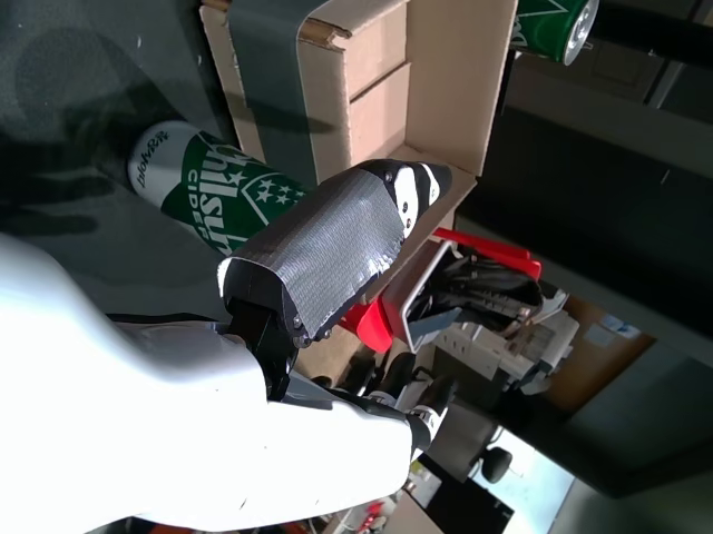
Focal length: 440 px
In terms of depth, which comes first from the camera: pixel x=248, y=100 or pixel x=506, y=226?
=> Pixel x=248, y=100.
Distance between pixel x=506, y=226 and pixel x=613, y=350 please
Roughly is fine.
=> 6 feet.
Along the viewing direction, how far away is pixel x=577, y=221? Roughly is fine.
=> 9 feet.
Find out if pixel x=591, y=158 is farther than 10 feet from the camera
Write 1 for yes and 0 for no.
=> 0
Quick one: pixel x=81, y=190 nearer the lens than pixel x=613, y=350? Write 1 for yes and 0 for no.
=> 1
